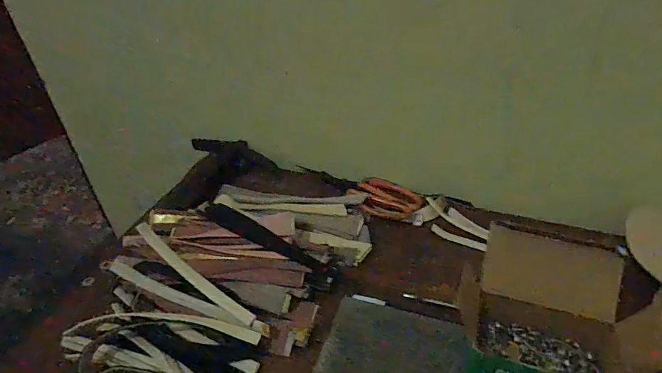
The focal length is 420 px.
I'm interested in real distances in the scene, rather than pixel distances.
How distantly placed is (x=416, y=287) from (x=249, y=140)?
37.9cm

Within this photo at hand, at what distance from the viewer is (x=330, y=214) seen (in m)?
0.54

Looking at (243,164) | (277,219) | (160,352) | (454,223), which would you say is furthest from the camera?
(243,164)

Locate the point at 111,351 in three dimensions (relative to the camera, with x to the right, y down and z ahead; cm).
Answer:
(-21.2, 15.9, 41.0)

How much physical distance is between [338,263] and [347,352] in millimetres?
112

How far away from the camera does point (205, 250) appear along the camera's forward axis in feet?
1.60

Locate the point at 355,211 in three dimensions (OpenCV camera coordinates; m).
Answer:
(0.032, 0.033, 0.557)

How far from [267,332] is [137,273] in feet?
0.55

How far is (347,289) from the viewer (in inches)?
19.01

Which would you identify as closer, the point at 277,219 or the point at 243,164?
the point at 277,219

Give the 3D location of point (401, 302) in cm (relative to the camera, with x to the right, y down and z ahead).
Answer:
(7.8, 13.0, 47.4)

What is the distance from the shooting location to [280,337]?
43.1 centimetres

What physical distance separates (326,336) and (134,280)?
0.22 m

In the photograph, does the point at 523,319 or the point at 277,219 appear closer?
the point at 523,319

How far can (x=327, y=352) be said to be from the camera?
0.42m

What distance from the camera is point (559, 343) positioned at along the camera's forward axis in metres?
0.41

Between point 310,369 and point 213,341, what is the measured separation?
104 millimetres

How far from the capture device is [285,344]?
0.43 m

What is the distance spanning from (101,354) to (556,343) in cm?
43.8

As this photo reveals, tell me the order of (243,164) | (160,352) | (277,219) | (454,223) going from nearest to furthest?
(160,352) → (277,219) → (454,223) → (243,164)

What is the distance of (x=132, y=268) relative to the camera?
481 millimetres

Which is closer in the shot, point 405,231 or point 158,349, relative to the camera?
point 158,349

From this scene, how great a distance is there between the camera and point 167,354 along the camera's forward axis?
1.359 feet
